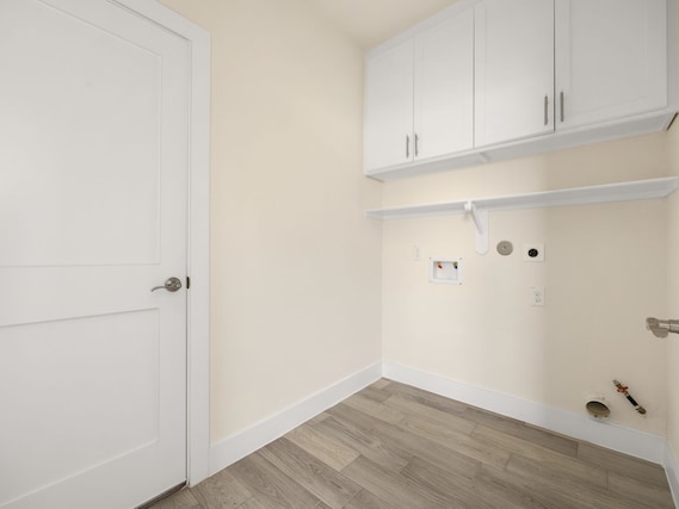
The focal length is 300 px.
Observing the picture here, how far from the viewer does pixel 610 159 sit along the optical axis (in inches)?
65.4

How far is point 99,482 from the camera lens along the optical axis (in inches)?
44.7

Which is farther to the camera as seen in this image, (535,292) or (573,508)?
(535,292)

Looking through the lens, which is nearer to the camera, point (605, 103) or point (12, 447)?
point (12, 447)

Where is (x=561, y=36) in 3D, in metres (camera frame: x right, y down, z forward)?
(1.14, -1.13, 1.59)

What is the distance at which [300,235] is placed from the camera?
1.89 m

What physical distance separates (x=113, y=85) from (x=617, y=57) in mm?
2237

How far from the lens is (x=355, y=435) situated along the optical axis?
1.76m

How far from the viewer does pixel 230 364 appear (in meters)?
1.53

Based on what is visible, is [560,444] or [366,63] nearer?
[560,444]

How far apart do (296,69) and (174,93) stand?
83 centimetres

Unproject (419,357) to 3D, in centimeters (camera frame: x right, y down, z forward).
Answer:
(61, 80, 235)

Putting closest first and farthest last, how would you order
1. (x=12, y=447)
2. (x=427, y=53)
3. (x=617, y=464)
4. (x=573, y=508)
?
(x=12, y=447)
(x=573, y=508)
(x=617, y=464)
(x=427, y=53)

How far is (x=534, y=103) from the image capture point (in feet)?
5.49

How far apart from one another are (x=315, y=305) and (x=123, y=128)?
137 centimetres

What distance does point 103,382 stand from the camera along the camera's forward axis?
3.76ft

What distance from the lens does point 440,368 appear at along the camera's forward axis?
88.3 inches

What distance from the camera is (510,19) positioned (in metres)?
1.72

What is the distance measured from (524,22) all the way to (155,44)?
6.19 feet

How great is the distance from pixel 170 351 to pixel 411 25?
2.50 metres

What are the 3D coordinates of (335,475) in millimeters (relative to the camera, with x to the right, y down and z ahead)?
(-21, 1068, 1454)

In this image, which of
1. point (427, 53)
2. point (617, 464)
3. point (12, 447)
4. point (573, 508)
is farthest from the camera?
point (427, 53)

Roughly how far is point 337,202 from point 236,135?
832 mm
